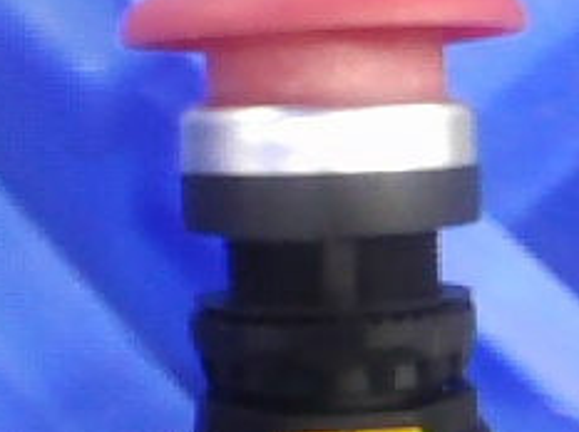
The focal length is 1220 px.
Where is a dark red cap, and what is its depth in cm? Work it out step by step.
Pixel: (351, 36)
Edges: (125, 37), (473, 37)
Span in pixels = 473 − 125 = 348 px
True span ≈ 3.2 cm
Depth = focal length × true span ÷ span in pixels = 1220 × 3.2 ÷ 348 = 11.2 cm
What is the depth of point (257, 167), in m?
0.11
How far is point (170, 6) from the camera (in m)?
0.11
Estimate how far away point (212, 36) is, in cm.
10.7
